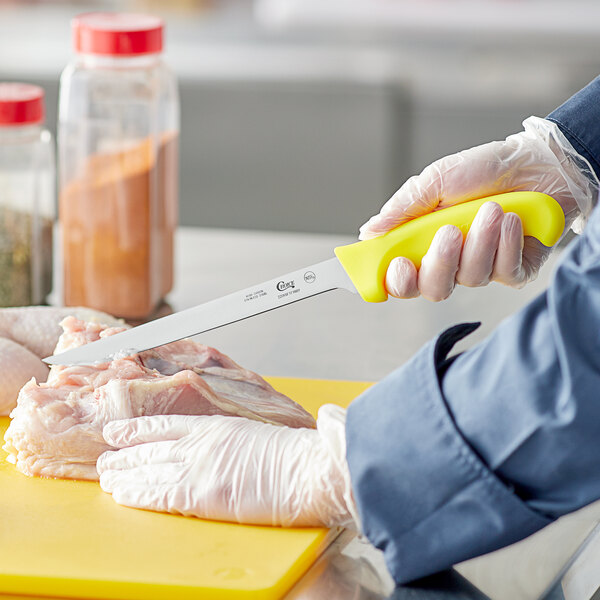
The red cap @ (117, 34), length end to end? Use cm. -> approximately 6.5 cm
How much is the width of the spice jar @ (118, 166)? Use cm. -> approximately 8.6 cm
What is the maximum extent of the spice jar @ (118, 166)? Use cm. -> approximately 22.8 cm
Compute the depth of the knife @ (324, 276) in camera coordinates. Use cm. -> approximately 102.6 cm
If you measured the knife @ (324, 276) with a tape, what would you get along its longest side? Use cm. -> approximately 32.5 cm
